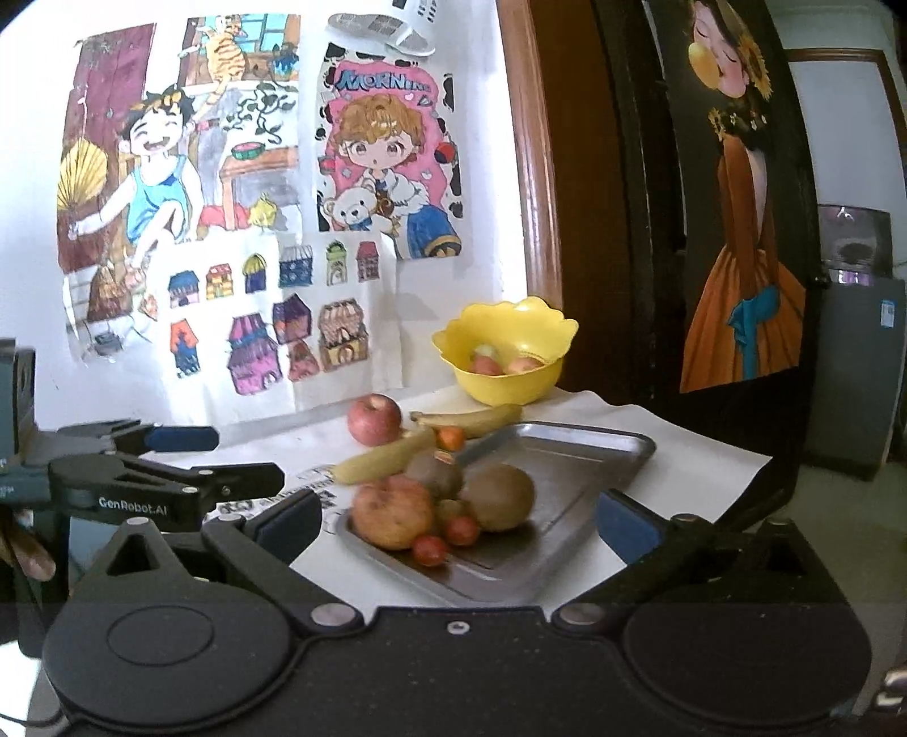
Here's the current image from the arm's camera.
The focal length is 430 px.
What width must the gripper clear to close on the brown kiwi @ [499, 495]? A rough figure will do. About 6 cm.
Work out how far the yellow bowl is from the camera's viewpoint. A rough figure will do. About 72 cm.
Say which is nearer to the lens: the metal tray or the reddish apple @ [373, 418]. The metal tray.
